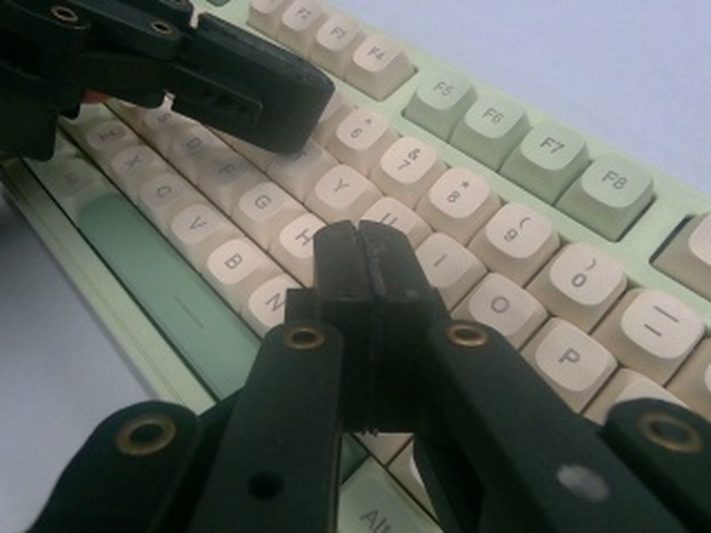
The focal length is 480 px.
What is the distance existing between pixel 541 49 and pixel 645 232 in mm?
120

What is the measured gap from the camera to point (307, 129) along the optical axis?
5.36 inches

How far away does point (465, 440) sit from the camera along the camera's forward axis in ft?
0.201

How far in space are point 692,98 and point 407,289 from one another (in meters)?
0.181

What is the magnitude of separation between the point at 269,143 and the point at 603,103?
0.140 m

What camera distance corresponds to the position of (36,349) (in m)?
0.155

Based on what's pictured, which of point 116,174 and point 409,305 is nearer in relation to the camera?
point 409,305

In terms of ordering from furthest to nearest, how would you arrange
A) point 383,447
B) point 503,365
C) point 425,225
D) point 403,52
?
point 403,52
point 425,225
point 383,447
point 503,365

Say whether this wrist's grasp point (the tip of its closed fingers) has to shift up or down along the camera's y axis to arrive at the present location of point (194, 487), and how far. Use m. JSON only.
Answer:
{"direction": "down", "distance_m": 0.017}

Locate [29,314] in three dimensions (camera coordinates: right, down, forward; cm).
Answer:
(-11.5, 1.7, 16.1)

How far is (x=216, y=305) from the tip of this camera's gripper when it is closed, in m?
0.042

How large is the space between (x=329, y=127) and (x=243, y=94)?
0.038 m

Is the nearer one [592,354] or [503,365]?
[503,365]

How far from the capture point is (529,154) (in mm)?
137

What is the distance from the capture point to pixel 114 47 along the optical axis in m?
0.109

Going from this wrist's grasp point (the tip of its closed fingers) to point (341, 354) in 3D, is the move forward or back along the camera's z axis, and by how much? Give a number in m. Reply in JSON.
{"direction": "back", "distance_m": 0.043}

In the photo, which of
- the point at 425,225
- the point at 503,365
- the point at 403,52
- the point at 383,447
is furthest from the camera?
the point at 403,52

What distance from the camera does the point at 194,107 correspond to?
0.125 metres

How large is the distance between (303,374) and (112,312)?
98 mm

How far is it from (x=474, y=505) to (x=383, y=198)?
0.090 metres

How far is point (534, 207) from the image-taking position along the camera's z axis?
0.138 meters

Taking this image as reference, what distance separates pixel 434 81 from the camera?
0.154 metres

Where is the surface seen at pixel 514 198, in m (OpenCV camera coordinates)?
(0.044, -0.019, 0.139)

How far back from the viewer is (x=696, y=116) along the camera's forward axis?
0.191 m

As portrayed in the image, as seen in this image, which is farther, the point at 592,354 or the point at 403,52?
the point at 403,52

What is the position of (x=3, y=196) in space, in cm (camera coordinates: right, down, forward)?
(-14.7, -2.9, 18.9)

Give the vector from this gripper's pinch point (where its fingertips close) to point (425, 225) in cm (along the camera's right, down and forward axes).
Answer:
(1.8, -2.0, 2.3)
